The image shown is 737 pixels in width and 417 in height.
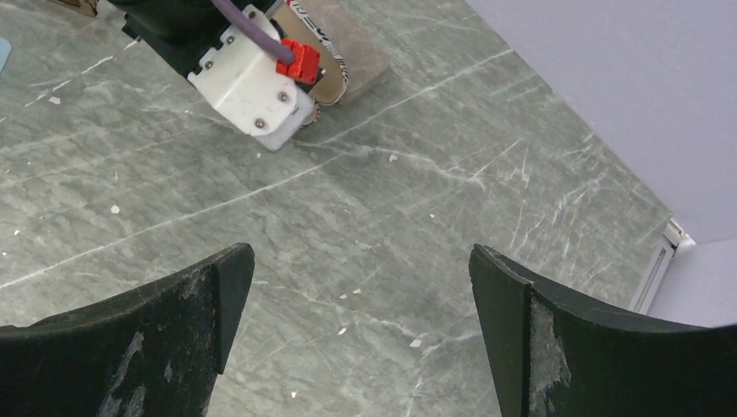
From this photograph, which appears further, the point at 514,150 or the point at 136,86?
the point at 514,150

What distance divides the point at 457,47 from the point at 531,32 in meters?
0.099

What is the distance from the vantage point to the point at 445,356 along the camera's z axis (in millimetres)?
379

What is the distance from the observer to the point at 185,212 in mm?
340

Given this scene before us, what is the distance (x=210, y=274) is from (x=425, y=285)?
0.996 feet

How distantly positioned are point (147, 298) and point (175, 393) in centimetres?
2.5

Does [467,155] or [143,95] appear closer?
[143,95]

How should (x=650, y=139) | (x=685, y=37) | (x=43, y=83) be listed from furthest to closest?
(x=650, y=139) → (x=685, y=37) → (x=43, y=83)

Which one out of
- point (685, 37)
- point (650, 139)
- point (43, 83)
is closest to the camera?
point (43, 83)

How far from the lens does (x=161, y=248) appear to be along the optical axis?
12.85 inches

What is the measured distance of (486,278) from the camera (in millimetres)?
126

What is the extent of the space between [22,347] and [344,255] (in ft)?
1.060

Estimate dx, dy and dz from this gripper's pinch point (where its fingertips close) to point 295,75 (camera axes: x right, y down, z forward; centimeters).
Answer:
(-3.5, -8.6, 4.4)

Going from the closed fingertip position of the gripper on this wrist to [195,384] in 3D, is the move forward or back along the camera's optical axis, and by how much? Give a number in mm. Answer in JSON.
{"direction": "back", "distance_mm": 47}

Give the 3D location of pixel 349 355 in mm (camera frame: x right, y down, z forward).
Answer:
(-24, 140, 352)

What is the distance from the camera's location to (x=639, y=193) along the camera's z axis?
51.9cm

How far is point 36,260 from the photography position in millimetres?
298

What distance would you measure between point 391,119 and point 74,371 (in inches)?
15.54

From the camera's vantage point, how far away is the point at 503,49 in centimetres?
51.0

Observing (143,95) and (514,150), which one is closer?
(143,95)

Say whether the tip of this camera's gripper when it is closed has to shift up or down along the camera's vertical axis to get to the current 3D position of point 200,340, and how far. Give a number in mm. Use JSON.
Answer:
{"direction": "down", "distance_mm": 19}

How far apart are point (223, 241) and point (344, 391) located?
0.176 m

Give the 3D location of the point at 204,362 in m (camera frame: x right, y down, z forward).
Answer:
(-0.049, 0.045, 0.108)

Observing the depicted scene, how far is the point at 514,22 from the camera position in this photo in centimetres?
49.2

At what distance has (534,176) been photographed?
47.1cm

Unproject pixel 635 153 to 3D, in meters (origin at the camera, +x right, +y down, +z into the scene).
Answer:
(0.353, -0.072, 0.507)

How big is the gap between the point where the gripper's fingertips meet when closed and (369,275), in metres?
0.233
